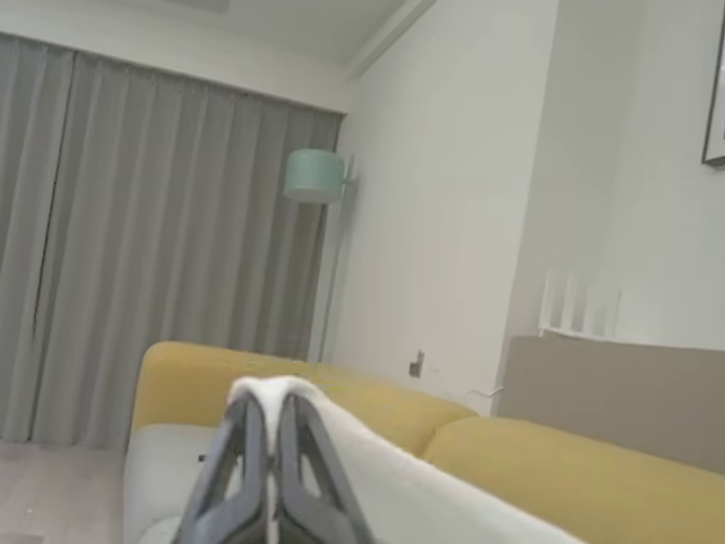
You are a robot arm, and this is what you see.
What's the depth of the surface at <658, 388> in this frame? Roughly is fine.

1.4 m

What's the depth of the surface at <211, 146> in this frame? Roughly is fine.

3.6 m

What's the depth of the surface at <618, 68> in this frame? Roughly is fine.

2.1 m

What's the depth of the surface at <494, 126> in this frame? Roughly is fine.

2.2 m

